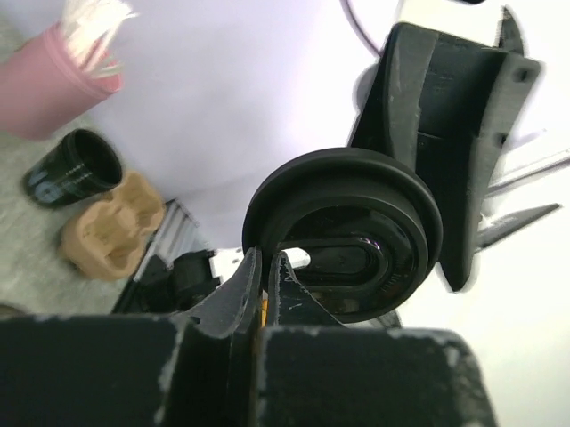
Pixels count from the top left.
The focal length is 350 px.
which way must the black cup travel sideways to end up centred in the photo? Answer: right
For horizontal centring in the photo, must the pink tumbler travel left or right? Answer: right
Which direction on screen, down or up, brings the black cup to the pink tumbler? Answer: up
